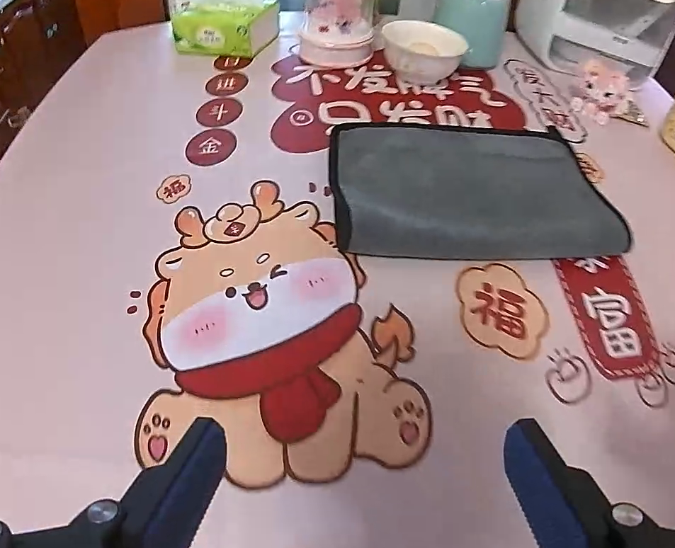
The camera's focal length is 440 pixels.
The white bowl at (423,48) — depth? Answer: 52.4 centimetres.
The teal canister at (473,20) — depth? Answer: 51.2 centimetres.
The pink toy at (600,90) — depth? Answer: 50.6 centimetres.
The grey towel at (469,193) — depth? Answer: 40.3 centimetres.
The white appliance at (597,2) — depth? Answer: 50.6 centimetres.
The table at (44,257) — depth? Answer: 35.5 centimetres.
